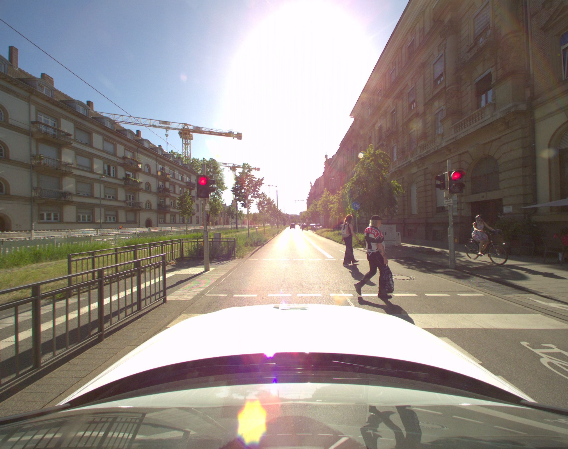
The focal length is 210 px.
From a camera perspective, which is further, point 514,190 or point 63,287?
point 514,190

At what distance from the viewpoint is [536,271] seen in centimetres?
606

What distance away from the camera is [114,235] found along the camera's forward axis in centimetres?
1680

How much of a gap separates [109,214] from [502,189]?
40112 mm

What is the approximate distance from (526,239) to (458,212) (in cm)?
528

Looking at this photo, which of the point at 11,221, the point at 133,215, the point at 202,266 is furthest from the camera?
the point at 133,215

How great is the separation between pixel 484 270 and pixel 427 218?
36.6 ft

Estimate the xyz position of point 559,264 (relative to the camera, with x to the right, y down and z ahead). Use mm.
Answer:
(8509, 1291, 6665)

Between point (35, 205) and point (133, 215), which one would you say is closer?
point (35, 205)

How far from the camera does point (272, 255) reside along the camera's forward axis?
1085cm

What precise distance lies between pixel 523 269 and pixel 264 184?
48.5 ft

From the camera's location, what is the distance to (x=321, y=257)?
32.0 feet

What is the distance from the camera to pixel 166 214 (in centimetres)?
4227

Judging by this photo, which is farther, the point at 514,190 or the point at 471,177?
the point at 471,177

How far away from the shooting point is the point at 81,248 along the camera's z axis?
12535 mm

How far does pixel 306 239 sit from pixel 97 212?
27.3 m

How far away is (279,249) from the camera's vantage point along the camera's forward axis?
13.5 m

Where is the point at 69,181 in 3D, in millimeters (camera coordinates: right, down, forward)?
(-24788, -4637, 24101)

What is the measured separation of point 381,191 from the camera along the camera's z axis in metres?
15.0

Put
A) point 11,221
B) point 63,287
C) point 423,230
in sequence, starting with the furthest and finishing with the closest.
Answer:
point 11,221 → point 423,230 → point 63,287

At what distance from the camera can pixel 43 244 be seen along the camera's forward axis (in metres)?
12.0

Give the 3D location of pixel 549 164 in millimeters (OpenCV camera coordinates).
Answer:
(10598, -2329, 8612)

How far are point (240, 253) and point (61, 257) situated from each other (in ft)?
31.7
